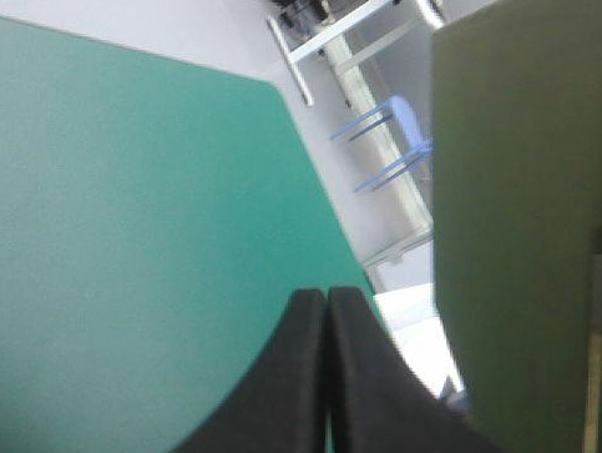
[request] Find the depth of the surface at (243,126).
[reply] 77.5 cm
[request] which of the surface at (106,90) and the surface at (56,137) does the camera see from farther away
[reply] the surface at (106,90)
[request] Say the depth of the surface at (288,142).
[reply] 87.9 cm
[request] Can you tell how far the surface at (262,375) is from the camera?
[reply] 8.8 cm
